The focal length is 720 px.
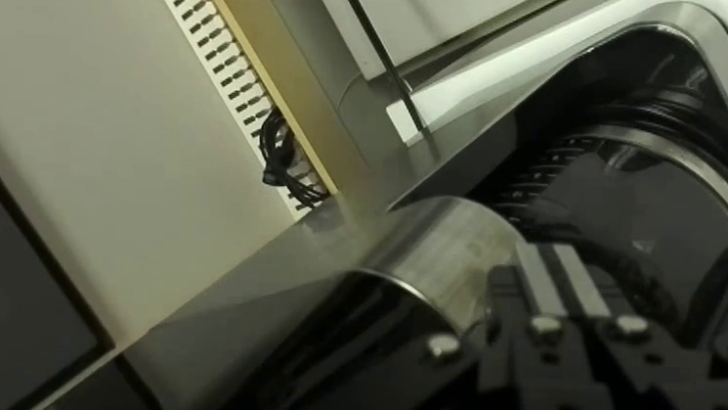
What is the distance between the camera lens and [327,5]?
0.74 metres

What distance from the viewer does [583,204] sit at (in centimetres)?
32.5

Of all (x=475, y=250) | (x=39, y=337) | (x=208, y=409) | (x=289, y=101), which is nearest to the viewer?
(x=208, y=409)

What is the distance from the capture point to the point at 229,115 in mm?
666

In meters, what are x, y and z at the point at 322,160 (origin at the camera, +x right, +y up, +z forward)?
(-0.035, 0.039, 0.638)

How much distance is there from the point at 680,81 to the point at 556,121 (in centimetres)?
6.4

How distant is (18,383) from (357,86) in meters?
0.40

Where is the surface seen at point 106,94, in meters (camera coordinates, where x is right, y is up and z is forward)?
(-0.204, 0.088, 0.590)

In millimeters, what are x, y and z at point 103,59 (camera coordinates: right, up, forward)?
(-208, 117, 596)

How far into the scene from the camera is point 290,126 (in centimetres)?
63.9

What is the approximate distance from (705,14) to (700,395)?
1.015 ft

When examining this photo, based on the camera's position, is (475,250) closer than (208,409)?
No

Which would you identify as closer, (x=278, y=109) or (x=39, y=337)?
(x=39, y=337)

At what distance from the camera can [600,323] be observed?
13.0 centimetres

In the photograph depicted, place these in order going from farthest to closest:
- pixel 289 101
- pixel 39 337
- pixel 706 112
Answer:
pixel 289 101, pixel 39 337, pixel 706 112

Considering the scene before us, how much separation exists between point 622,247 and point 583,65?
115 mm

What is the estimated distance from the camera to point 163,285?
58.1cm

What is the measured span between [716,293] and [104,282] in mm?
429

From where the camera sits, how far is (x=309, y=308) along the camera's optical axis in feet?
0.66

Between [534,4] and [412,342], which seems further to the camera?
[534,4]

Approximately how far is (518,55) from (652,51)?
116mm

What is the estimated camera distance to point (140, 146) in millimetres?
598

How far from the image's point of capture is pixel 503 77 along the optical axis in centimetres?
47.3
